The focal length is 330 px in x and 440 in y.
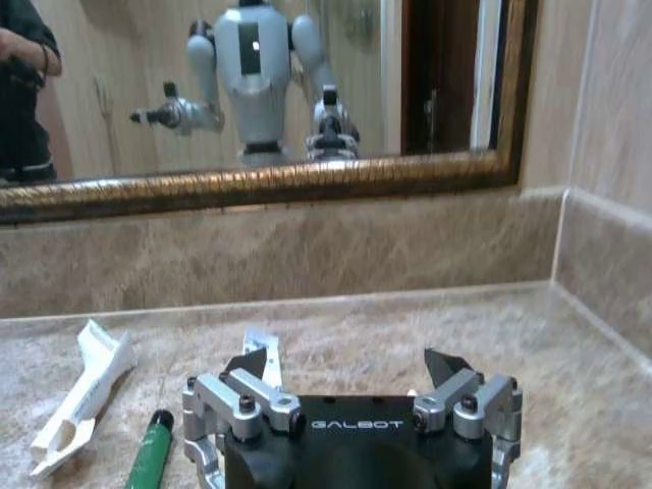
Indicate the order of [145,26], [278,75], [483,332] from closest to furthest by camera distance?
[483,332], [278,75], [145,26]

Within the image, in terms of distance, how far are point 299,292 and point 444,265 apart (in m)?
0.251

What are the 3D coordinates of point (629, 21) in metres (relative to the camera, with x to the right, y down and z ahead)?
(0.389, -0.222, 0.425)

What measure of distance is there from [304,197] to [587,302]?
0.451 meters

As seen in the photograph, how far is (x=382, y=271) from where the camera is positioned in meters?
0.564

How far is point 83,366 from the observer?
47.2 centimetres

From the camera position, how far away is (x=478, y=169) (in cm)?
51.5

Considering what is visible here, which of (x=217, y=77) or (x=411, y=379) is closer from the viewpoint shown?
(x=411, y=379)

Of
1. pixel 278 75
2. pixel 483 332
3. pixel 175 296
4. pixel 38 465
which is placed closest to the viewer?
pixel 38 465

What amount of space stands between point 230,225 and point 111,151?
7.335ft

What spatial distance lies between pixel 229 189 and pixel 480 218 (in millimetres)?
407

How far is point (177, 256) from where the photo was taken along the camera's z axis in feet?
1.837

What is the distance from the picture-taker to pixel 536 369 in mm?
412

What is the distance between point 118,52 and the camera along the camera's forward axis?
2.323 meters

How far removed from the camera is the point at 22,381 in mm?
454

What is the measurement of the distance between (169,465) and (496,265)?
52.4cm

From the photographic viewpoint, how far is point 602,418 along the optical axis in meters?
0.349

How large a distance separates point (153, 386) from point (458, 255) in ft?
1.585

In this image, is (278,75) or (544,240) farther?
(278,75)

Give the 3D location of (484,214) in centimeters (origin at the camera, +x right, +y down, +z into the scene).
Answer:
(25.8, -4.6, 54.1)

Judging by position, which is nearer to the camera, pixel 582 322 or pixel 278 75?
pixel 582 322

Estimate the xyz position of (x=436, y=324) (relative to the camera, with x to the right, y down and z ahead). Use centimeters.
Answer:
(16.5, 8.3, 50.0)

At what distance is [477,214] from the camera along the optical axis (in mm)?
541
